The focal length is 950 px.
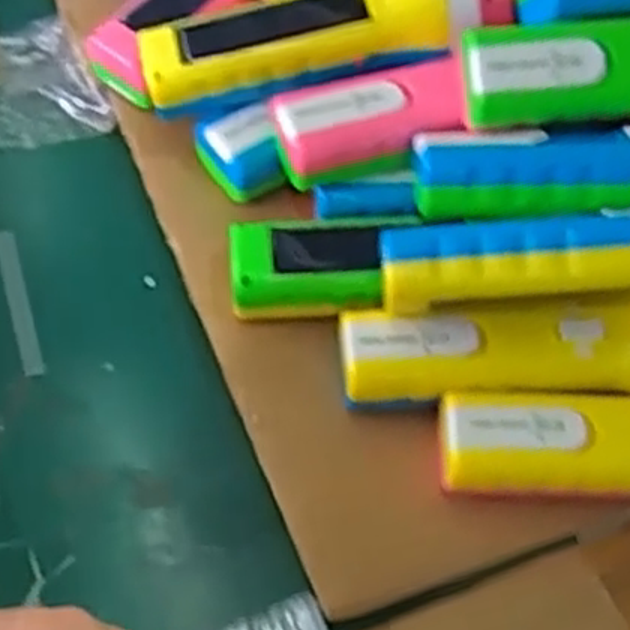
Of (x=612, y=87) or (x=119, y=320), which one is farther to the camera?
(x=119, y=320)

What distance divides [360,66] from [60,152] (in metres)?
0.168

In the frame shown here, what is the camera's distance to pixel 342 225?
446mm

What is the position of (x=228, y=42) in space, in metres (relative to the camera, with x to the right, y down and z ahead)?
(-0.041, -0.129, 0.472)

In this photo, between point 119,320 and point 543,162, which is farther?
point 119,320

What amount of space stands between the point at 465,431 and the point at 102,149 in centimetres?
25.2

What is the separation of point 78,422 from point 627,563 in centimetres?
26.0

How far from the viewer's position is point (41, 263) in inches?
19.25

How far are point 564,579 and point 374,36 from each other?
26.3 centimetres

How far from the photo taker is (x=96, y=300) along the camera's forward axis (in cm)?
48.1

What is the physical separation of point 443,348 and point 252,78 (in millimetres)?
161

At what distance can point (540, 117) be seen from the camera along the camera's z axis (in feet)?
1.427

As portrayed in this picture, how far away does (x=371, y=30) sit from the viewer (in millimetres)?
458

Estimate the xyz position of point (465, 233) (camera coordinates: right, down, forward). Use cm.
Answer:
(6.2, -3.3, 39.1)

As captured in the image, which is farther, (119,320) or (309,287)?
(119,320)

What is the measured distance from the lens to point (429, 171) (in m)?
0.427

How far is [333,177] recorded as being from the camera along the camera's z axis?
461 mm

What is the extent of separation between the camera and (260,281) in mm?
431

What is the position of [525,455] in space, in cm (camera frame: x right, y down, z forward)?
(8.9, 5.9, 39.4)

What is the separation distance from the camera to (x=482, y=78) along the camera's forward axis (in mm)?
418

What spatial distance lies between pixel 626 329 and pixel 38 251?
29.0 cm
